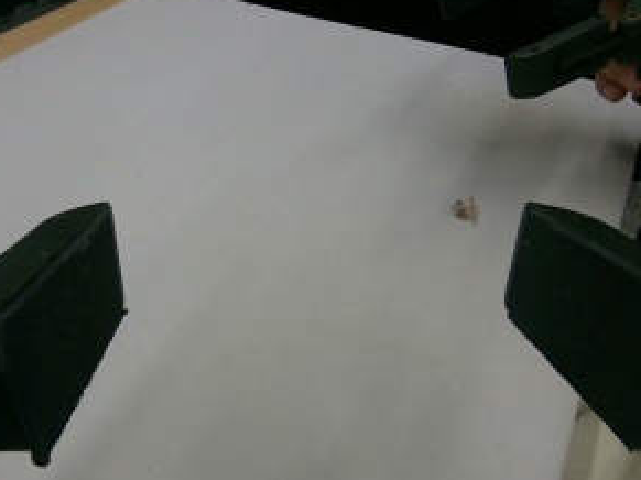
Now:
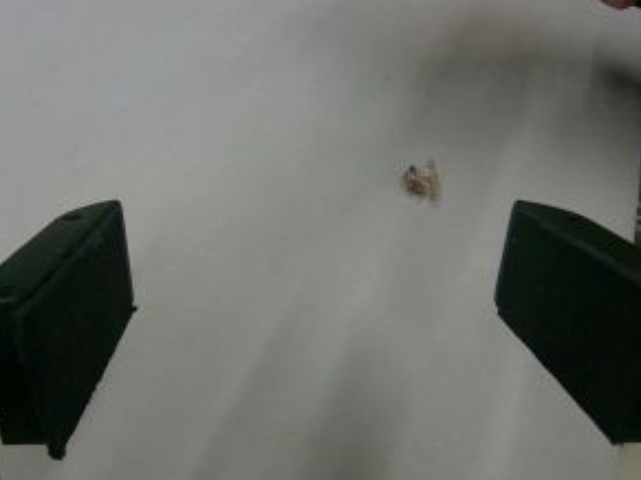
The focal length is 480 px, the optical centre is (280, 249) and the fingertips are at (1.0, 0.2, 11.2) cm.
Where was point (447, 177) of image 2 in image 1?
[485, 209]
